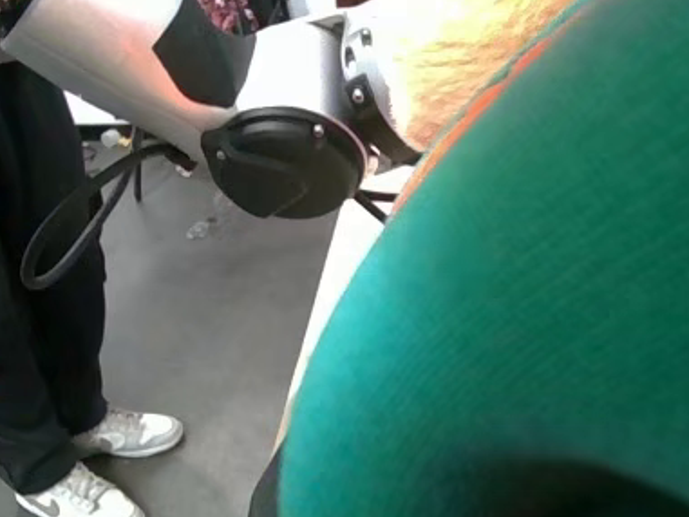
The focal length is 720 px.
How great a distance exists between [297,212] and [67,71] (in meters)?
0.104

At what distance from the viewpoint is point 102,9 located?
0.255 metres

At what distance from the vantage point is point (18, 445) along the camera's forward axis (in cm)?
107.2

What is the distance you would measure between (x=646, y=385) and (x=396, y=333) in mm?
18

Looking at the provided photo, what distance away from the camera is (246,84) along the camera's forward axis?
0.287 meters

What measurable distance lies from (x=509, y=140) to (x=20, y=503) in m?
1.277

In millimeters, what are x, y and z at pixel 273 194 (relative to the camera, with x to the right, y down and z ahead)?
(-29, -27, 297)

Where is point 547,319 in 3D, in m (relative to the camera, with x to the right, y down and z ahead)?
(0.015, 0.004, 0.051)

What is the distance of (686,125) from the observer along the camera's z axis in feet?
0.153

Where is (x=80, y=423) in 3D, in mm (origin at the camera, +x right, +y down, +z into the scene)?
(-434, 273, 1178)

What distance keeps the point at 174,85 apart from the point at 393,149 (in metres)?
0.089

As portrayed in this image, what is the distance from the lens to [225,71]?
282 mm

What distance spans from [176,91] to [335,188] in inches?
2.87

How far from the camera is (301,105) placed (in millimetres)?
276

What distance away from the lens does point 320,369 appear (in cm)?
5.8

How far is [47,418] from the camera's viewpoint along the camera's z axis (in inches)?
42.87

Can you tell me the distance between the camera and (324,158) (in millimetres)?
283
